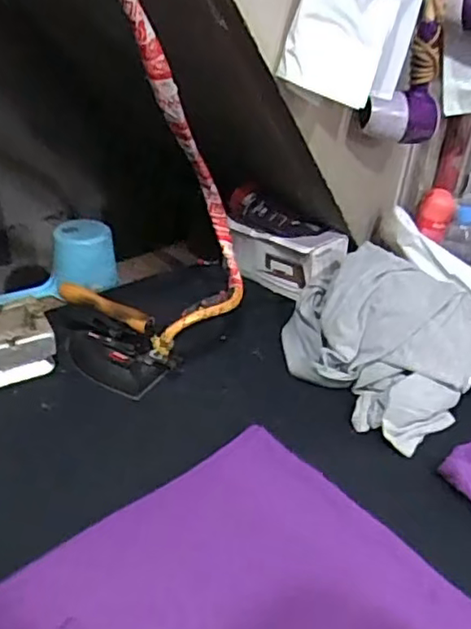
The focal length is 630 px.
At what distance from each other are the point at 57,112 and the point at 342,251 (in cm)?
68.1

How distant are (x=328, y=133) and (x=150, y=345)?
42.9cm

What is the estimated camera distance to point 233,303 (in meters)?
1.037

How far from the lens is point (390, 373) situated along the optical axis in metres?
0.990

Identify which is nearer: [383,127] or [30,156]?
[383,127]

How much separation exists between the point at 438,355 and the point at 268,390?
277 mm

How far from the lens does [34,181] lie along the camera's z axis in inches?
59.93

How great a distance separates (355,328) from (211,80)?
0.467 m

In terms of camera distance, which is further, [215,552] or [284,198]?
[284,198]

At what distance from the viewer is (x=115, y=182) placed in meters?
1.573

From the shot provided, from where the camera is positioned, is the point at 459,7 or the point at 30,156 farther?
the point at 30,156

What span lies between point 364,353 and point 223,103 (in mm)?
489

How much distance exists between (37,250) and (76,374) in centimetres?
68.0

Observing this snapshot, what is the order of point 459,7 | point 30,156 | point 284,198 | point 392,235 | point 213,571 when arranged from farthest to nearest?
1. point 30,156
2. point 284,198
3. point 392,235
4. point 459,7
5. point 213,571

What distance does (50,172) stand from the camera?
60.47 inches

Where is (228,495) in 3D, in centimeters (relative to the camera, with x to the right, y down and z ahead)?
(-1.0, 24.0, 83.0)

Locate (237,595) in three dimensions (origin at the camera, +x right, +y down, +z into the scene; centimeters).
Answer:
(0.3, 32.6, 72.4)

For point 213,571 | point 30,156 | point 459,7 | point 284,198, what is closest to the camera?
point 213,571

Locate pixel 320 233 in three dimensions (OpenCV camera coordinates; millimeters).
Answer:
(160, -152, 1185)

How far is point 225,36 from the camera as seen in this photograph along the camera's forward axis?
0.859 metres

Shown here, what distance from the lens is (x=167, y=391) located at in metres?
1.013

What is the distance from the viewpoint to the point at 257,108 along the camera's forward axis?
1026 millimetres

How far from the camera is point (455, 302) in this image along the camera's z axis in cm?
102.3
